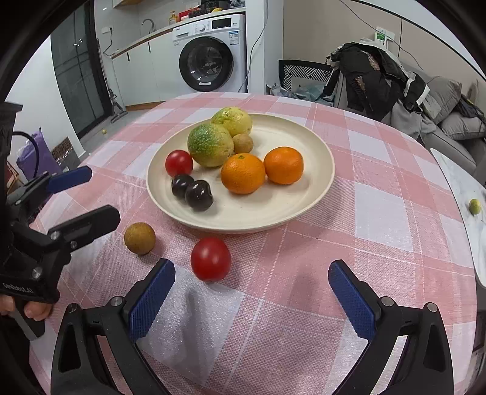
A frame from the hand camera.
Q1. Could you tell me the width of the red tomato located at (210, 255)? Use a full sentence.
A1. For the red tomato located at (210, 255), the width is 2.8 cm.

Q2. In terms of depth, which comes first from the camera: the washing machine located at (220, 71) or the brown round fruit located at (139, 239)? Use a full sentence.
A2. Of the brown round fruit located at (139, 239) and the washing machine located at (220, 71), the one nearer the lens is the brown round fruit.

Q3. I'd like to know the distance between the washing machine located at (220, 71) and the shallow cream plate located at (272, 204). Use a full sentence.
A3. The Euclidean distance from the washing machine located at (220, 71) to the shallow cream plate located at (272, 204) measures 141.9 cm.

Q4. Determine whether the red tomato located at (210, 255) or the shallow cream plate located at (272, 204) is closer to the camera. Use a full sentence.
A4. Checking the red tomato located at (210, 255) against the shallow cream plate located at (272, 204), the one with less depth is the red tomato.

